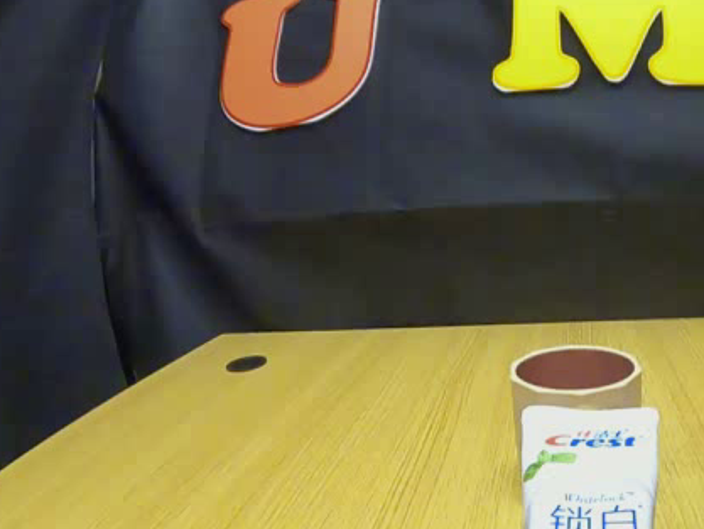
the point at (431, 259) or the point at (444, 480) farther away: the point at (431, 259)
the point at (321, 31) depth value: 71.6 cm
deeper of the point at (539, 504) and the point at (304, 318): the point at (304, 318)
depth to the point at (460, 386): 49.5 cm
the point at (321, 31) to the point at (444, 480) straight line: 66.9 cm
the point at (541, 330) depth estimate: 61.3 cm
